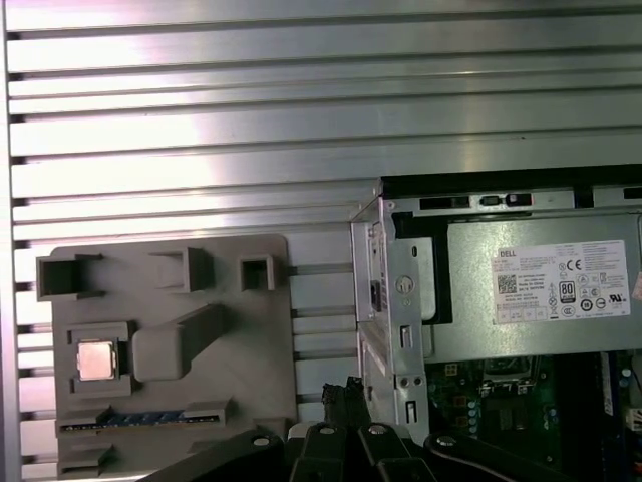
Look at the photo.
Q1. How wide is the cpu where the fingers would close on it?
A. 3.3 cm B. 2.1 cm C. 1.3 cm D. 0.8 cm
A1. A.

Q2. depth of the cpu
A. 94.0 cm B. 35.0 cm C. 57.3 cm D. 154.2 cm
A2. B.

